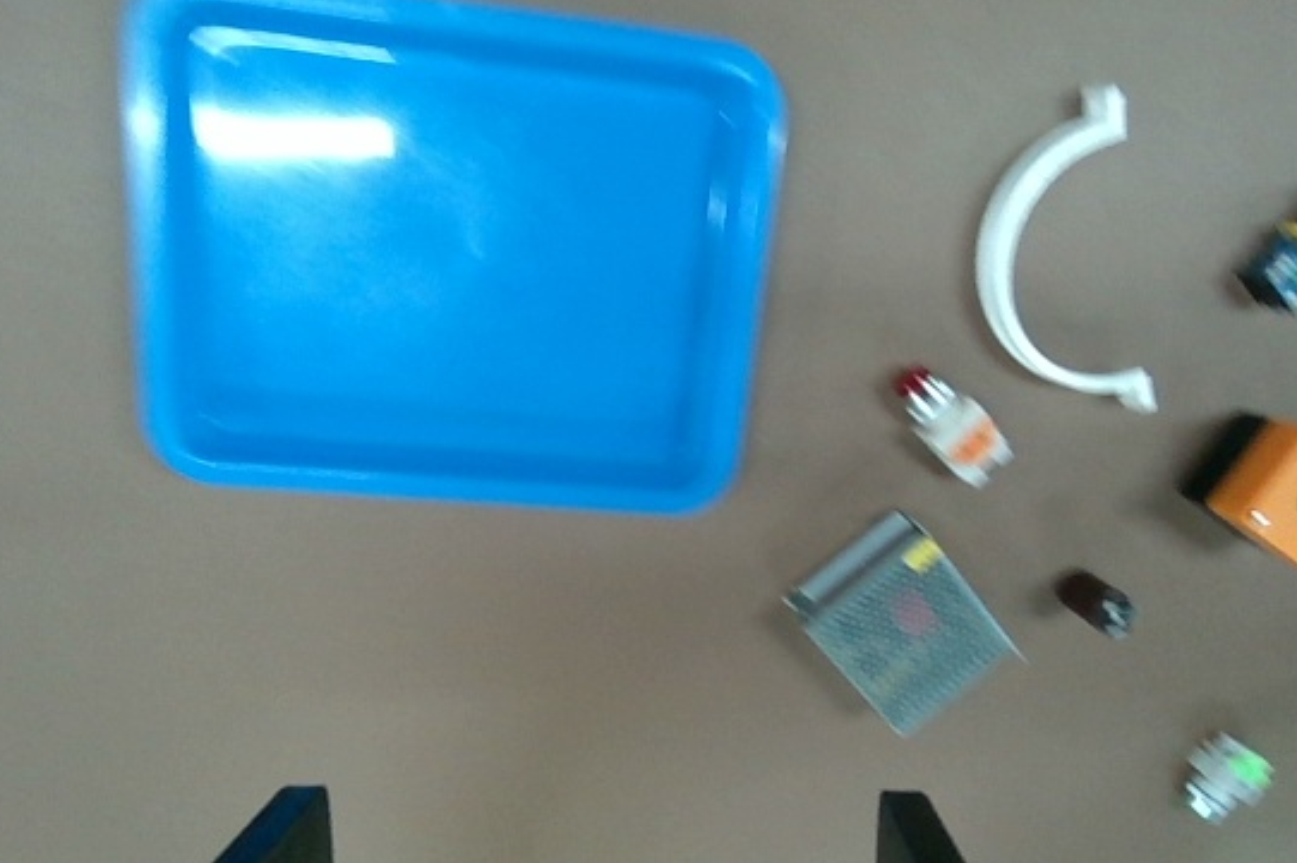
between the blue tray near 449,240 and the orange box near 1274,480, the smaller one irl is the orange box.
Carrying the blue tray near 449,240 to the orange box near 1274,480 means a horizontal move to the right in the frame.
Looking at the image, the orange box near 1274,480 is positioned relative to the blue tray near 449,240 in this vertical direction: down.
